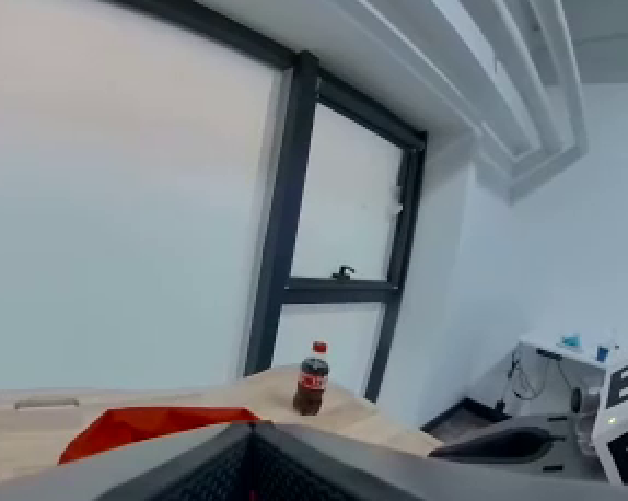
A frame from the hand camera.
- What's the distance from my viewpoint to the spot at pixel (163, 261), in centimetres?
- 93.9cm
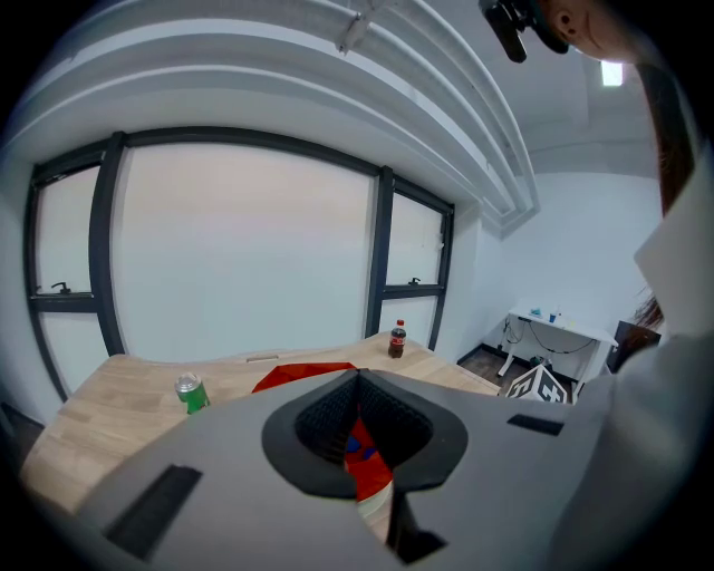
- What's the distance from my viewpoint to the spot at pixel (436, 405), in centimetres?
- 6.2cm
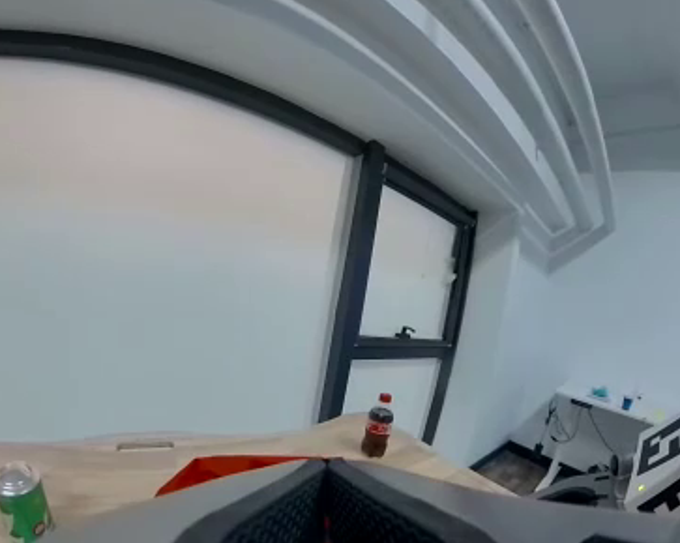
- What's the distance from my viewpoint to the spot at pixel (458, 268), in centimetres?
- 171.0cm
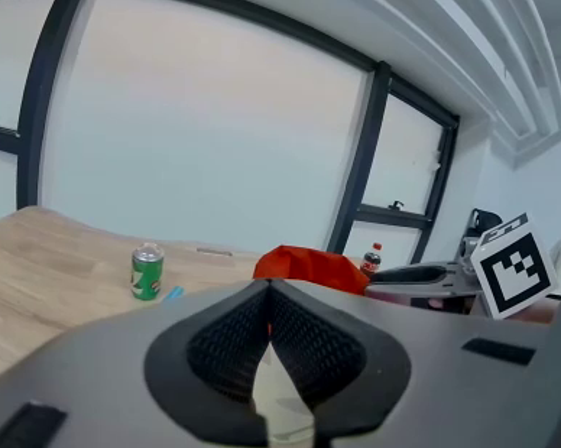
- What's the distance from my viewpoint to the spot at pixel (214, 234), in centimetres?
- 109.5cm
